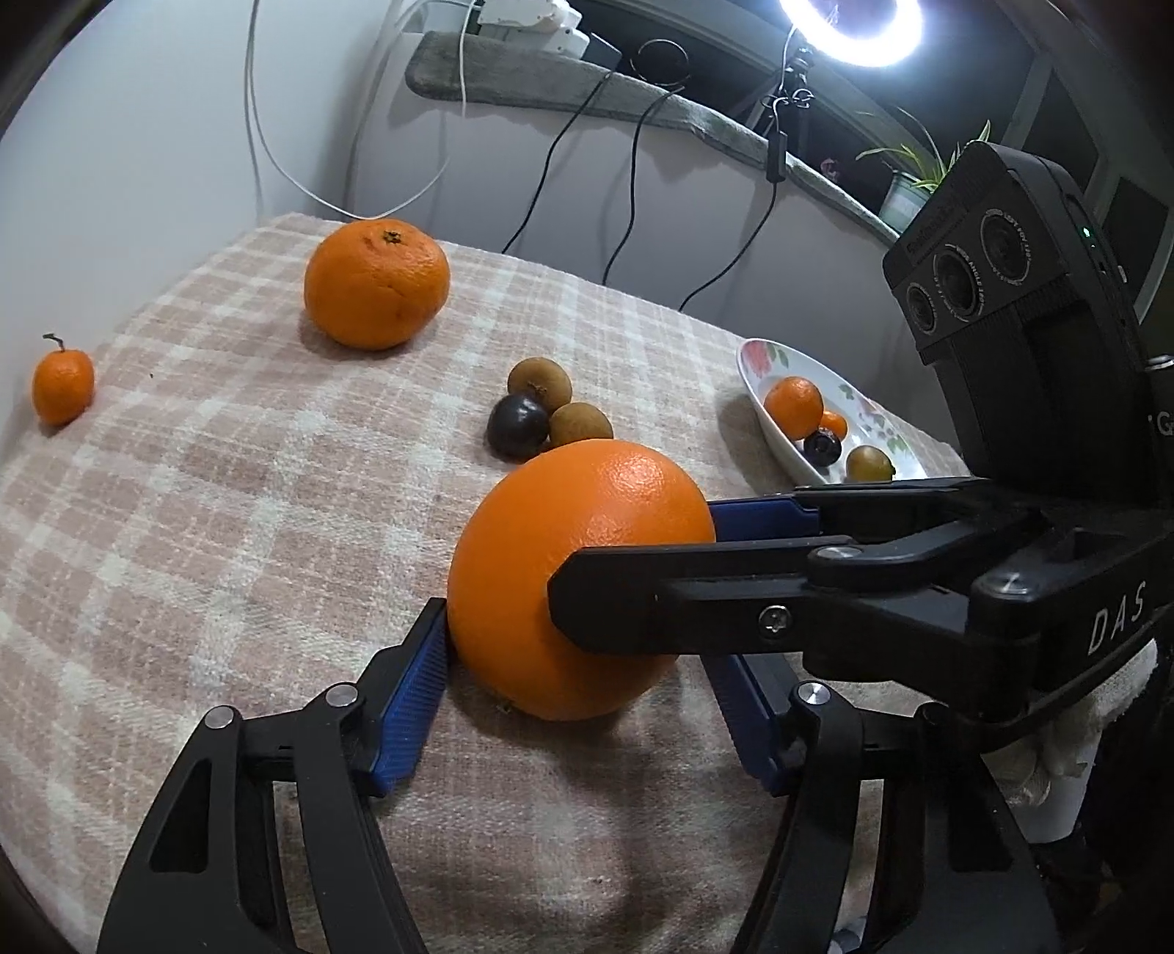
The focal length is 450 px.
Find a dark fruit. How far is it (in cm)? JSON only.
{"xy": [519, 422], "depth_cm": 17.2}
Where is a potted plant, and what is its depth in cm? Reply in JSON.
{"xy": [910, 194], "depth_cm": 43.2}
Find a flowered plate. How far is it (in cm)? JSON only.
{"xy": [764, 362], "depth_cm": 27.9}
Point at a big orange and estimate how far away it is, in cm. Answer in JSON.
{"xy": [588, 492], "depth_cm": 9.5}
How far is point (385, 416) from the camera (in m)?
0.16
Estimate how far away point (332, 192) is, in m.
0.37
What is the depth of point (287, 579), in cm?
10.9
